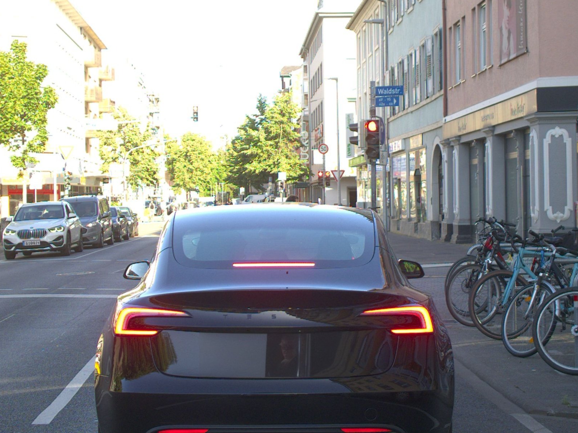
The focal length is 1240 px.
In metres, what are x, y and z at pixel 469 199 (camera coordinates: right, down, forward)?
(5.43, -0.51, 37.41)

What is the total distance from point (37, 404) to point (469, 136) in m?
29.3

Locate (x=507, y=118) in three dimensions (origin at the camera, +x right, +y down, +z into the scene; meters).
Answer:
(5.49, -2.44, 31.17)

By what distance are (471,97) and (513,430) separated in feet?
98.0

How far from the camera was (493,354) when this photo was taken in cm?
1162

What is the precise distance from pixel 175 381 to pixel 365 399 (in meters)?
0.88

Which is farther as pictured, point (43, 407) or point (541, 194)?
point (541, 194)

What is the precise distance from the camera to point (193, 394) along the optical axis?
567 centimetres

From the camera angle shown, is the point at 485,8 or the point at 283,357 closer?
the point at 283,357

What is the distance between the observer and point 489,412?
28.6 ft

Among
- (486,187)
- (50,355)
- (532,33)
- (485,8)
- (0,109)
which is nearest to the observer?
(50,355)

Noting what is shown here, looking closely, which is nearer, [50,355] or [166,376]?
[166,376]

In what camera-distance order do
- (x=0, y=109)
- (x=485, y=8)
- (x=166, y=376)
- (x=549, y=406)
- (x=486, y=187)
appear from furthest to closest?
(x=0, y=109), (x=486, y=187), (x=485, y=8), (x=549, y=406), (x=166, y=376)

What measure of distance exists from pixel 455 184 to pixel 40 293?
2187 centimetres

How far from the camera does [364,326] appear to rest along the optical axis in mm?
5646

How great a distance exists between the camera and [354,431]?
5.69 m

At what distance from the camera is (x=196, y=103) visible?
64.6m

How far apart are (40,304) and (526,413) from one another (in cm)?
1010

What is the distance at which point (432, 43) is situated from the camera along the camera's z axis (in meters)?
45.1

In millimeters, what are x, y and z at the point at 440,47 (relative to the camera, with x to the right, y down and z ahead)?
(5177, -5766, 42405)

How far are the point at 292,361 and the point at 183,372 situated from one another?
20.0 inches

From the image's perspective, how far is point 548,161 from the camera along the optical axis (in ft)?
90.0

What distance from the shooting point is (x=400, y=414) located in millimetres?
5638
